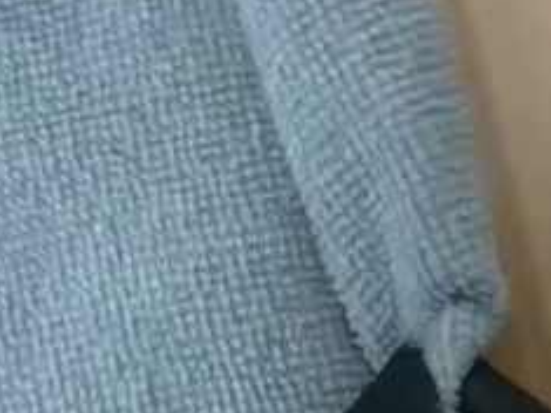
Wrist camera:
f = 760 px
lens-to-spot at pixel [411, 285] distance (mm)	102
the spot at pixel [160, 92] observed depth (mm)	124
the spot at pixel [352, 278] range from camera (mm)	108
camera-to-spot at pixel [317, 303] distance (mm)	112
sensor-to-spot at pixel [214, 104] distance (mm)	122
